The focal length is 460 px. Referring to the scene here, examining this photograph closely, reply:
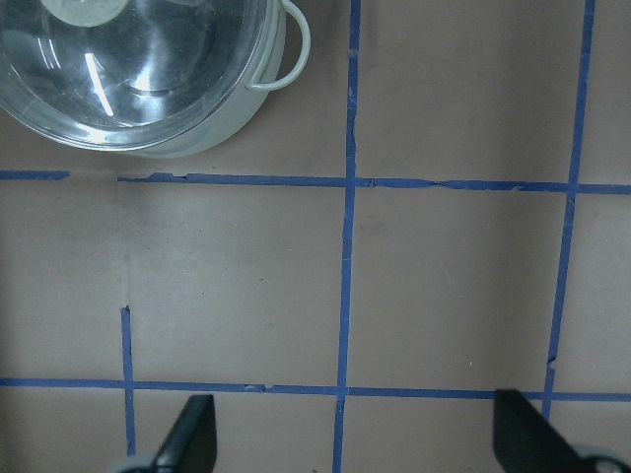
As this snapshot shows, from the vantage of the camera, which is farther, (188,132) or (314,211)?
(314,211)

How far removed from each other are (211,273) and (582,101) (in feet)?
1.422

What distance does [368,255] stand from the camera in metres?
0.499

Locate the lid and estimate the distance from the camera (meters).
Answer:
(128, 58), 0.418 meters

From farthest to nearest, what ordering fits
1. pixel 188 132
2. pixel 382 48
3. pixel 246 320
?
pixel 246 320, pixel 382 48, pixel 188 132

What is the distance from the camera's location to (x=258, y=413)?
0.528 metres

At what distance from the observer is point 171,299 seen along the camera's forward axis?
508mm

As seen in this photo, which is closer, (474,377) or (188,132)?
(188,132)

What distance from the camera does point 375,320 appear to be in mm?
509

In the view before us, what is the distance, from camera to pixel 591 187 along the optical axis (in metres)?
0.485

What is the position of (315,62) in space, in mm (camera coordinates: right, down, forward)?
(-7, -176, 469)

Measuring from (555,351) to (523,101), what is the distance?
0.917 feet

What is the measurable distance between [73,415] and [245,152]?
368 millimetres

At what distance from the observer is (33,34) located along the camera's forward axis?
369 mm

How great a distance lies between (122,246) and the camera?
19.66 inches

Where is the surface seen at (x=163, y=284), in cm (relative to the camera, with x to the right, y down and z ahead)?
(-17.6, 5.6, 50.6)

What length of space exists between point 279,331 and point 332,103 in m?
0.255

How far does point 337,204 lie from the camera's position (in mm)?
490
